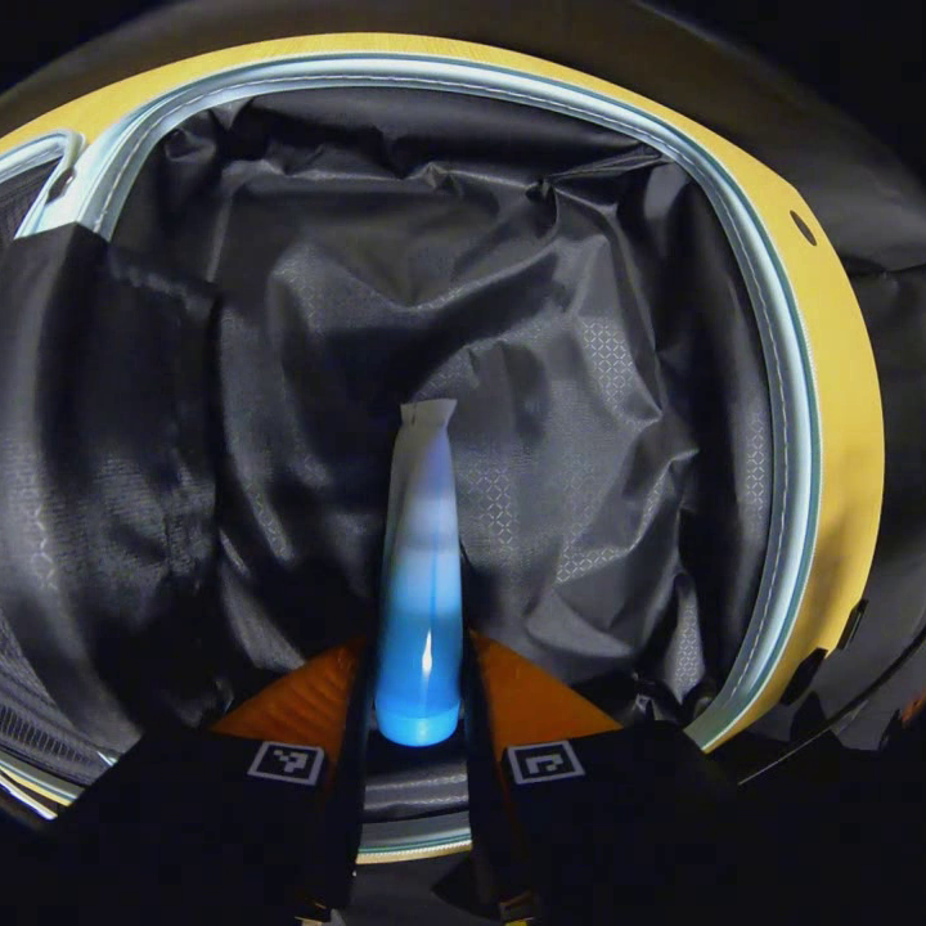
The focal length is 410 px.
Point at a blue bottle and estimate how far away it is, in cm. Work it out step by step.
Position in the image: (419, 651)
Edge pixels: (383, 571), (459, 574)
Apparent span = √((459 - 383)² + (574 - 571)²) = 76 px
Real span ≈ 2.2 cm
Depth = focal length × real span / apparent span = 410 × 2.2 / 76 = 11.9 cm
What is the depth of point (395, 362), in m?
0.137
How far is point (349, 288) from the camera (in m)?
0.132
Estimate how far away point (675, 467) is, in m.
0.159
